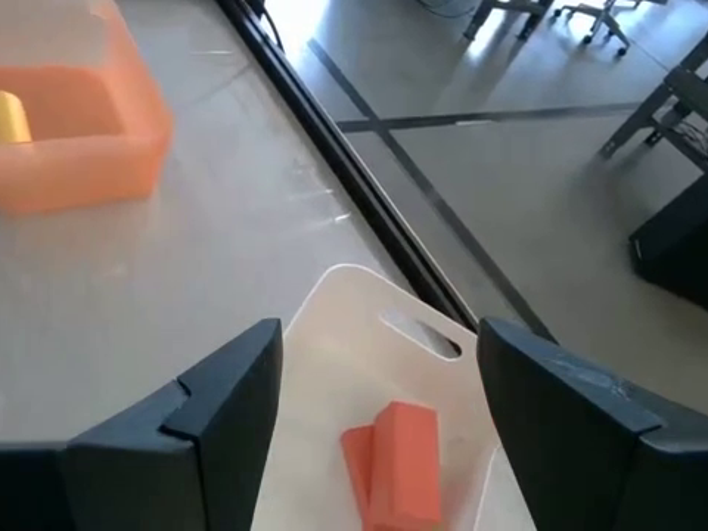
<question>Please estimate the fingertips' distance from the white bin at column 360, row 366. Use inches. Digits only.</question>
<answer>8.8</answer>
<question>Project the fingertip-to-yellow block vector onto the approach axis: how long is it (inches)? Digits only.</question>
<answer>9.6</answer>
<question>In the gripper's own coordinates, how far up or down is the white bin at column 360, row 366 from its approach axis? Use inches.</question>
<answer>5.0 down</answer>
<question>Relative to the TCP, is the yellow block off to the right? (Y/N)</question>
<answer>N</answer>
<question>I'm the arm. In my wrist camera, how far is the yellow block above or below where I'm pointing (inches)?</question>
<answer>1.3 up</answer>
